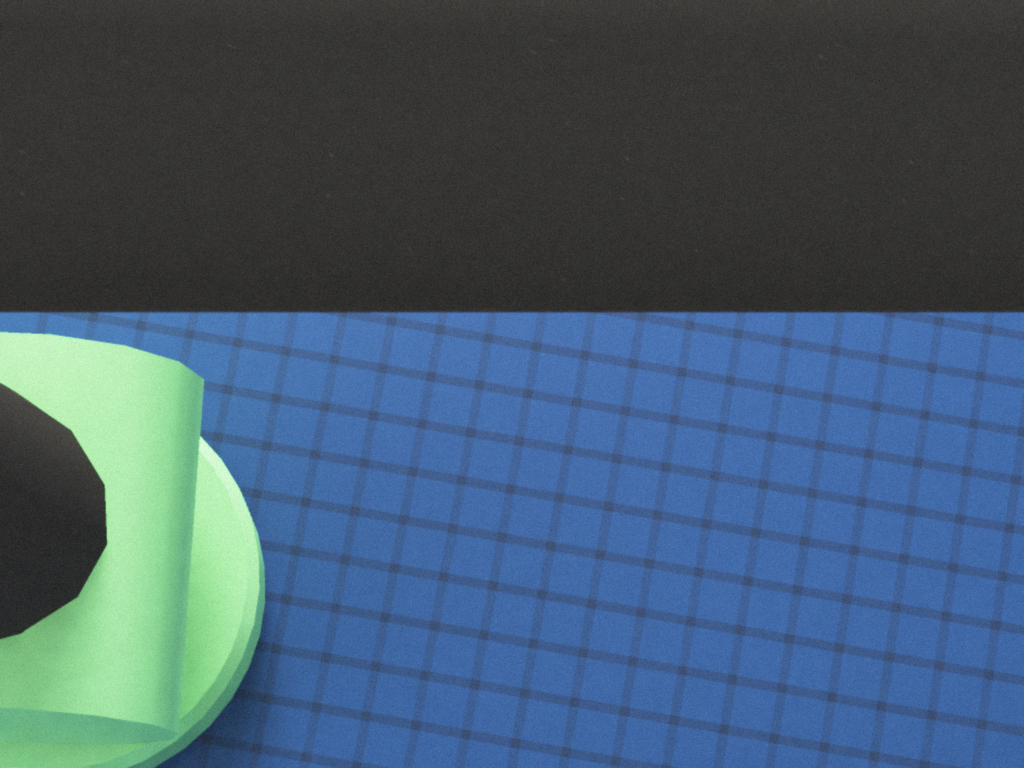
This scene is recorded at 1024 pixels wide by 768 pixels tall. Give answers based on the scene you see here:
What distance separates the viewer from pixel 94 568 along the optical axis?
866 mm

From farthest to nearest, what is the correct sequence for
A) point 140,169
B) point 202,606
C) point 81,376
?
point 202,606, point 81,376, point 140,169

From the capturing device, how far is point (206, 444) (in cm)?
99.1

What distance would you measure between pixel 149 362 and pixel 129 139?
424mm

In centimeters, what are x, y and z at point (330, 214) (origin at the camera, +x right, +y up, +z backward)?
(-3.2, 3.0, -48.6)

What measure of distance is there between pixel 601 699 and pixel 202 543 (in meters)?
0.155

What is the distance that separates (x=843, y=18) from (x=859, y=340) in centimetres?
54.4

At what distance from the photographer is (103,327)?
103.2 centimetres

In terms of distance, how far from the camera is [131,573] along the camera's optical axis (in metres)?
0.875

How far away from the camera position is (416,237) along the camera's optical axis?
1.614ft

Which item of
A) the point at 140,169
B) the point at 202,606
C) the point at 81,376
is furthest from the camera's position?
the point at 202,606

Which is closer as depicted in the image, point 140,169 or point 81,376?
point 140,169

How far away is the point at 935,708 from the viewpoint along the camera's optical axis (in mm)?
1003

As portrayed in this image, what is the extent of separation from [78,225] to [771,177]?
0.123m

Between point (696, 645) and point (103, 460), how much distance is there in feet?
0.811

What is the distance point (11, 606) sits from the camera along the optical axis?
2.728 ft

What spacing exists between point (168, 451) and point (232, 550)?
93 millimetres

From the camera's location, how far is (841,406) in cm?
102.8

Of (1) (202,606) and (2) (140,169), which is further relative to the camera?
(1) (202,606)

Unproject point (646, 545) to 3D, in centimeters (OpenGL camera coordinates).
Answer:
(4.9, -5.9, -101.6)

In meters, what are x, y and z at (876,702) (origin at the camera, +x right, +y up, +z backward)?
(0.132, -0.115, -1.003)

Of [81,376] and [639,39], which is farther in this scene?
[81,376]

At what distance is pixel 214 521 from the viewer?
0.981 m
